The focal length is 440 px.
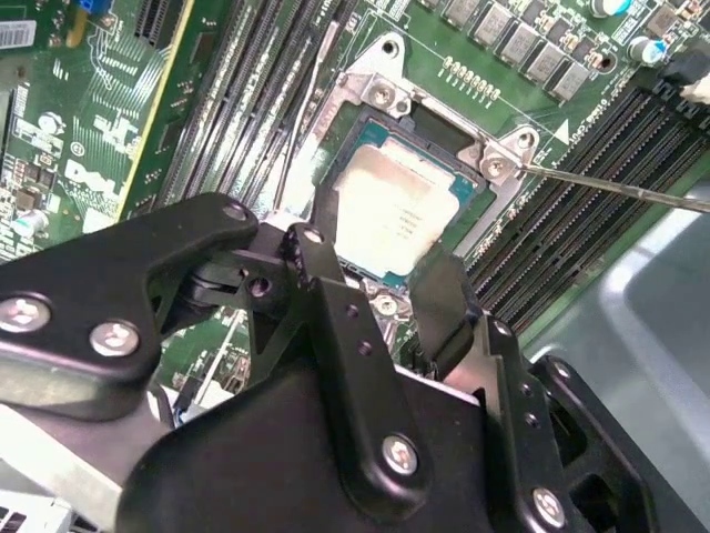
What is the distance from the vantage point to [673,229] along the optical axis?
16.4cm

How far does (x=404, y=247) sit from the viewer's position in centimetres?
16.8

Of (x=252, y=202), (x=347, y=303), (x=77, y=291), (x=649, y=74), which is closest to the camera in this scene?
(x=77, y=291)

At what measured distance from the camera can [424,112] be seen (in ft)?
0.492

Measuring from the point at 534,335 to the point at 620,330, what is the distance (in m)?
0.038

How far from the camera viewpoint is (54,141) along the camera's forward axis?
0.536ft

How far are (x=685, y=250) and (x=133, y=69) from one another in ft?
0.674

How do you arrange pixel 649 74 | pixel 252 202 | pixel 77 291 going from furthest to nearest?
pixel 252 202 → pixel 649 74 → pixel 77 291

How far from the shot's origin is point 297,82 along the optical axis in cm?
14.8

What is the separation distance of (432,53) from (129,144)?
11.4cm

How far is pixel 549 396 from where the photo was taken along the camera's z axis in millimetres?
111

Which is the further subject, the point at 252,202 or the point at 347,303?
the point at 252,202

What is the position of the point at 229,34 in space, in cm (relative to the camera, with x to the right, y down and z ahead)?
(-4.0, -7.3, 14.0)

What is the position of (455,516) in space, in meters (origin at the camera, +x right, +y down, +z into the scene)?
(0.015, 0.038, 0.066)

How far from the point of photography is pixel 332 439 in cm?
6.7

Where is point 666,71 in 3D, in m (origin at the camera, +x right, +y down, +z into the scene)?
(0.093, -0.057, 0.129)

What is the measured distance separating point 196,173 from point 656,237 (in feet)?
0.579

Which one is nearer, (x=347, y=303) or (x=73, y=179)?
(x=347, y=303)

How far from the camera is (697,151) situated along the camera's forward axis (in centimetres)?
14.8

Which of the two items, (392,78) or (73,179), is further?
(73,179)

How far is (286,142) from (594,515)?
5.46 inches

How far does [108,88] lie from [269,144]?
0.194 feet

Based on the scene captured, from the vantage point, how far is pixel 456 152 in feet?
0.509
